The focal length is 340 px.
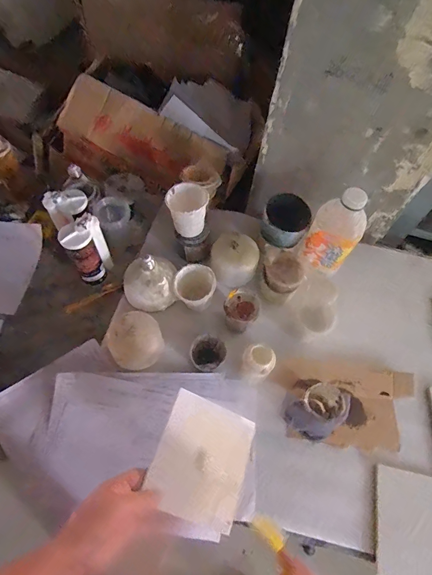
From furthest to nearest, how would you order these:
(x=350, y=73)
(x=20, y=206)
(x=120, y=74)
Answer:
(x=120, y=74) → (x=20, y=206) → (x=350, y=73)

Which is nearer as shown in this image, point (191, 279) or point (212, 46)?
point (191, 279)

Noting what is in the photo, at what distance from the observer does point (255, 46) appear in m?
0.978

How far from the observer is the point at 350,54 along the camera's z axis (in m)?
0.534

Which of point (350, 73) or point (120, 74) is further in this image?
point (120, 74)

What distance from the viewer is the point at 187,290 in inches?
26.13

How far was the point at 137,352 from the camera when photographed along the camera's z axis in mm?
601

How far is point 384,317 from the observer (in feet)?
2.514

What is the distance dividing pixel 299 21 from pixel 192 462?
661mm

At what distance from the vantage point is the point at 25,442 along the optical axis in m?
0.566

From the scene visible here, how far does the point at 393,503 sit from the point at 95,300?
63.6 centimetres

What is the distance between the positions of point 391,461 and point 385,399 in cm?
10.2

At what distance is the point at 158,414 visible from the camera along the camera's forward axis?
1.962 ft

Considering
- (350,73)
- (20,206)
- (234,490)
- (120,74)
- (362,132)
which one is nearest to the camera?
(234,490)

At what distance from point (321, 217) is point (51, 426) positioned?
0.592 meters

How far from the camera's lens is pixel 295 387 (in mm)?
626

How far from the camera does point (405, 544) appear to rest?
52.3cm

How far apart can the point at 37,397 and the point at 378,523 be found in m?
0.597

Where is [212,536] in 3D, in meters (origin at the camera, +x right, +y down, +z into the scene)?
(-0.005, 0.339, 0.466)

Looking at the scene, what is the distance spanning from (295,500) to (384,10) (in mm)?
739

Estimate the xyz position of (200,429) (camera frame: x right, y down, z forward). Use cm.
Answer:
(-2.2, 20.4, 49.3)

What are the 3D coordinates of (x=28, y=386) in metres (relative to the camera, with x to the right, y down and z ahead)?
(-0.328, 0.173, 0.600)
